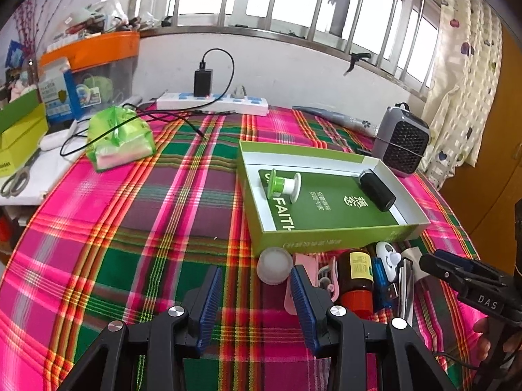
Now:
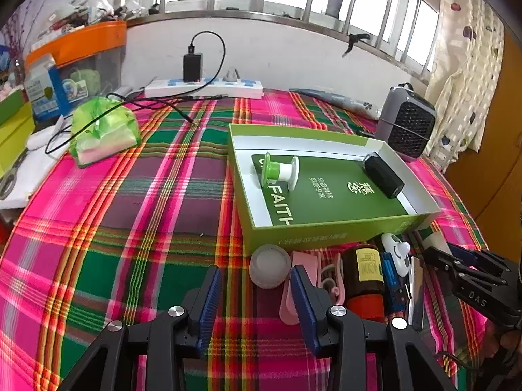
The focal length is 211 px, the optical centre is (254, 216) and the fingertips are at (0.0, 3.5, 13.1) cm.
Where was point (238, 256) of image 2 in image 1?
[247, 257]
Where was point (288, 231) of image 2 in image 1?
[291, 236]
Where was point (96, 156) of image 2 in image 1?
[114, 163]
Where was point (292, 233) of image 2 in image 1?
[294, 237]
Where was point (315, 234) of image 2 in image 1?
[313, 240]
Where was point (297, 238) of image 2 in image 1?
[298, 242]
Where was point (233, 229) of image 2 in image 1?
[243, 234]
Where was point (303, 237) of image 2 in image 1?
[303, 242]
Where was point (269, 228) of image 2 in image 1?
[275, 232]
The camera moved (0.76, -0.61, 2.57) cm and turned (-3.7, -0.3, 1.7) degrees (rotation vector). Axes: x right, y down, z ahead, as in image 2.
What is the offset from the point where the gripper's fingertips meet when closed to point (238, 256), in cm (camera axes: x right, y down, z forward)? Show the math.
Match in image 1: (247, 257)
Lens distortion: small
Without the rotation = (247, 257) rotated by (3.7, 0.3, -1.7) degrees = (249, 243)
Parallax in y = 243 - 256 = -13 px
Pixels from centre = 243 - 216 = 27 px
Depth = (focal length * move down - pixels from centre * move ahead) / parallax = (211 * (-0.61) - 27 * 2.57) / (-13) = (-128.71 - 69.39) / (-13) = -198.1 / (-13) = 15.2 cm
Right of the camera = (x - centre x) * depth / focal length = (238 - 254) * 15.2 / 211 = -1.2 cm
Down from the camera = (y - centre y) * depth / focal length = (256 - 216) * 15.2 / 211 = 2.9 cm
Offset = (right, down, depth) - fingertips = (-1.2, 2.9, 15.2) - (0.0, 3.5, 13.1) = (-1.2, -0.6, 2.1) cm
Would closing now pinch that exact spot? no
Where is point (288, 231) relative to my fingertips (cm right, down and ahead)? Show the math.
Match in image 1: (291, 236)
Lens distortion: small
Without the rotation = (291, 236) rotated by (3.7, 0.3, -1.7) degrees = (292, 221)
Parallax in y = 221 - 231 = -10 px
Pixels from centre = 221 - 216 = 5 px
Depth = (focal length * move down - pixels from centre * move ahead) / parallax = (211 * (-0.61) - 5 * 2.57) / (-10) = (-128.71 - 12.85) / (-10) = -141.56 / (-10) = 14.2 cm
Right of the camera = (x - centre x) * depth / focal length = (288 - 254) * 14.2 / 211 = 2.3 cm
Down from the camera = (y - centre y) * depth / focal length = (231 - 216) * 14.2 / 211 = 1.0 cm
Offset = (right, down, depth) - fingertips = (2.3, 1.0, 14.2) - (0.0, 3.5, 13.1) = (2.3, -2.5, 1.1) cm
Would closing now pinch that exact spot? no
